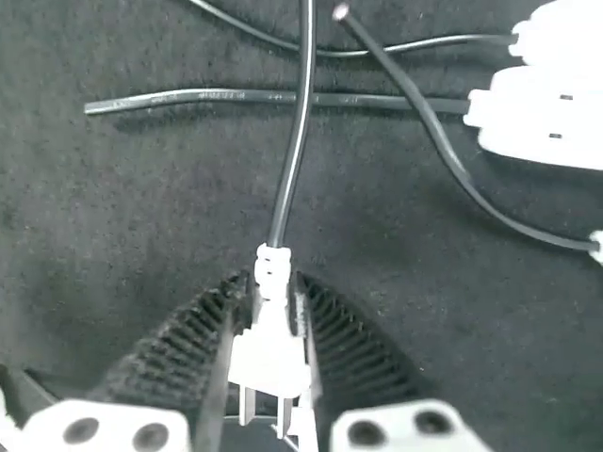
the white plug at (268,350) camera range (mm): 127
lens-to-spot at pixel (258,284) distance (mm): 126
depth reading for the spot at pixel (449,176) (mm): 161
